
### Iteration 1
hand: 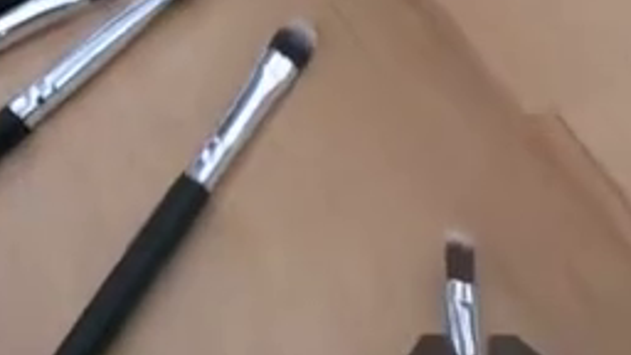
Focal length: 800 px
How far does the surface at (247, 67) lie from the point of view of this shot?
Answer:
5.2 in

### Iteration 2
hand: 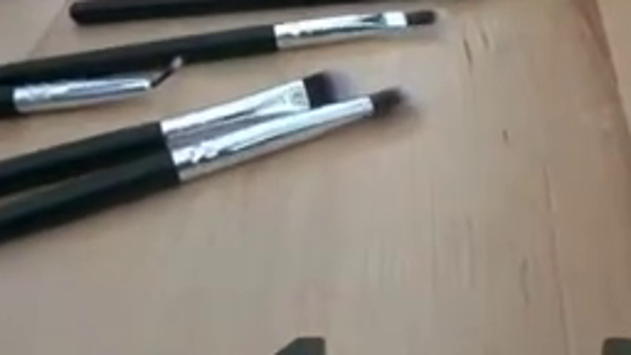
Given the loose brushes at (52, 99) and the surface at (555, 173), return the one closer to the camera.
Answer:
the surface at (555, 173)
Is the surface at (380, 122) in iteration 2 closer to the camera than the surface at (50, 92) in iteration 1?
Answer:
no

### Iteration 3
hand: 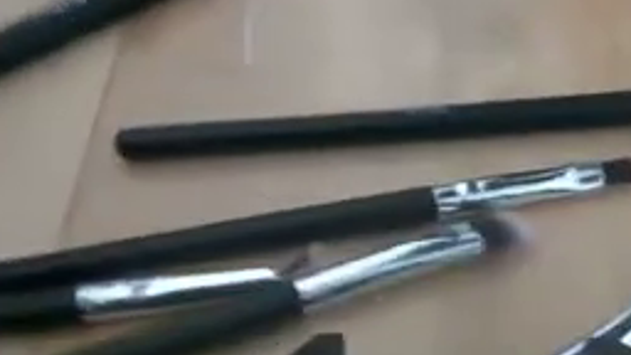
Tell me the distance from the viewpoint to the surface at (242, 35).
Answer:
6.9 in

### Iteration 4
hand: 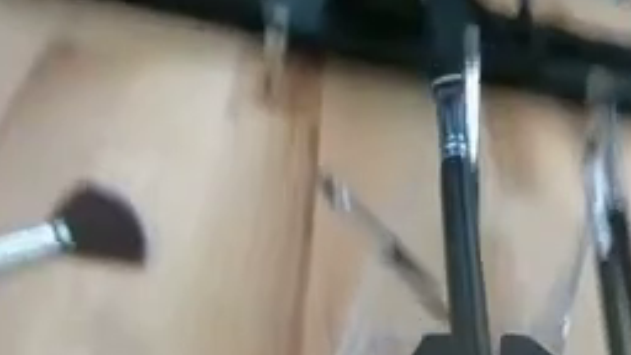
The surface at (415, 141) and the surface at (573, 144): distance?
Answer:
3.9 in

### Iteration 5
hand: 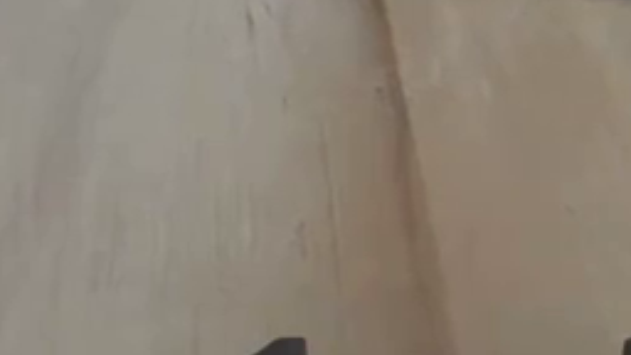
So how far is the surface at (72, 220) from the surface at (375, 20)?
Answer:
3.2 in
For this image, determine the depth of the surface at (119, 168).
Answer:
6.5 in

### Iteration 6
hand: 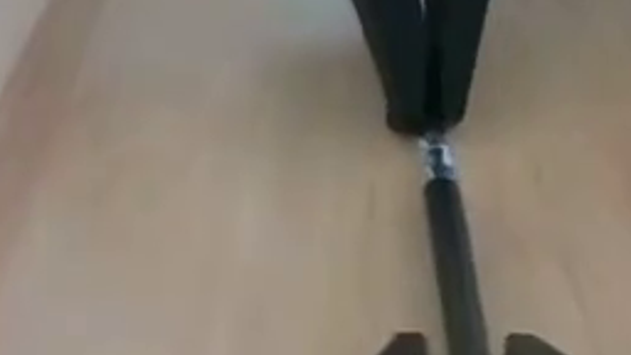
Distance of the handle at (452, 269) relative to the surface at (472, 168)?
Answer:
1.1 in
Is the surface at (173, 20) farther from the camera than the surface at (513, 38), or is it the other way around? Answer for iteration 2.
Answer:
the surface at (173, 20)
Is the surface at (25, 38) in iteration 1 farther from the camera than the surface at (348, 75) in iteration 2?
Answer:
no
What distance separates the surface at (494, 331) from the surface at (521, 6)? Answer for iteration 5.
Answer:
3.6 in
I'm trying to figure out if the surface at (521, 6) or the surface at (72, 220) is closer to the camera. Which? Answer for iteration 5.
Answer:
the surface at (72, 220)
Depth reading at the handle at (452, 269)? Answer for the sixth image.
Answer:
4.8 in
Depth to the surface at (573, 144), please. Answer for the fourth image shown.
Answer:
17.5 in
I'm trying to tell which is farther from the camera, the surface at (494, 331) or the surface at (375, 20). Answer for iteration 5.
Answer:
the surface at (375, 20)
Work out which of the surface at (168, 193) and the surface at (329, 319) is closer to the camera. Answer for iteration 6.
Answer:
the surface at (329, 319)
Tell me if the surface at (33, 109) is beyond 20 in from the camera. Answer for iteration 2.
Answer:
no
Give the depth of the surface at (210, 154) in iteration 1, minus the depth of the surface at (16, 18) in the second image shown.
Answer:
-4.0 in
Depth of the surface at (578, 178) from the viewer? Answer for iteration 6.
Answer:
5.5 in
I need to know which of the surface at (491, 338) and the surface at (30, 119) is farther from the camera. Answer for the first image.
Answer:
the surface at (30, 119)
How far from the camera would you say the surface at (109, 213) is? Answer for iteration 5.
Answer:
6.1 in
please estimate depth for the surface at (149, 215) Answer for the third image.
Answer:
5.7 in
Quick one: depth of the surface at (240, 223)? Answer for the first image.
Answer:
4.6 in
